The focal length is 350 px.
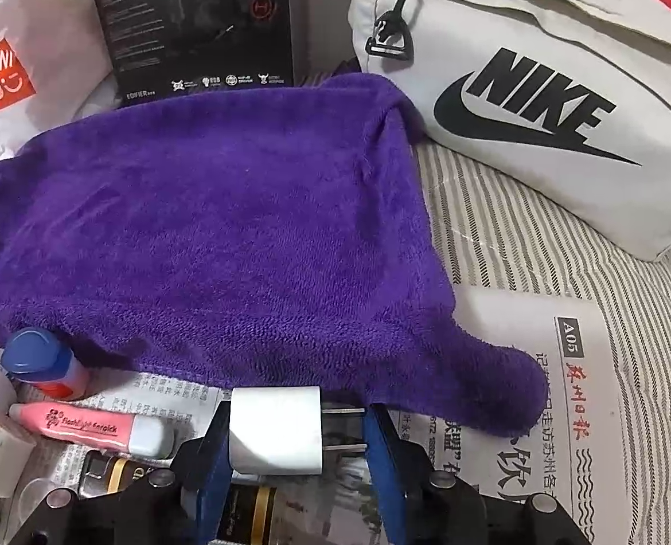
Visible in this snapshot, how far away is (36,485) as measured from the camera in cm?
8.9

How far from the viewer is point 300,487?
10.5 centimetres

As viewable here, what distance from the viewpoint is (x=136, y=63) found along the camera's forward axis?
11.72 inches

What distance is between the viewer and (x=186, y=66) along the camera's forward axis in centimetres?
30.6

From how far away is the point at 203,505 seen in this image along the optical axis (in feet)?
0.197

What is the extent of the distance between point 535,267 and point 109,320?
0.682ft

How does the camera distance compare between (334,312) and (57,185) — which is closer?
(334,312)

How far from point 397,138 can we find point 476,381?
14.3 cm

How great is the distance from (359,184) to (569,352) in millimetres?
146

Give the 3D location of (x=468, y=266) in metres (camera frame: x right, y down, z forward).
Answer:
(0.069, -0.004, 0.175)

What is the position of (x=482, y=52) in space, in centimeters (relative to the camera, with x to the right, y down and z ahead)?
(9.7, -14.6, 18.3)

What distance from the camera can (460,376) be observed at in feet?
0.340

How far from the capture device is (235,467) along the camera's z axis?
0.092m

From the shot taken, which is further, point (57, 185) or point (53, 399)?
point (57, 185)

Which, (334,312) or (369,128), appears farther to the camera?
(369,128)

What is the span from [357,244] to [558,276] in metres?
0.118

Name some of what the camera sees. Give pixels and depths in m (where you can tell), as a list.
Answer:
- pink earpick tube [88,424]: 0.103 m
- purple towel [192,230]: 0.182 m
- striped bedding [667,333]
- blue-capped bottle [37,359]: 0.099 m
- white Nike bag [553,103]: 0.174 m
- white charger plug [274,430]: 0.092 m

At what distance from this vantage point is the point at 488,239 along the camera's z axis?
0.192 meters
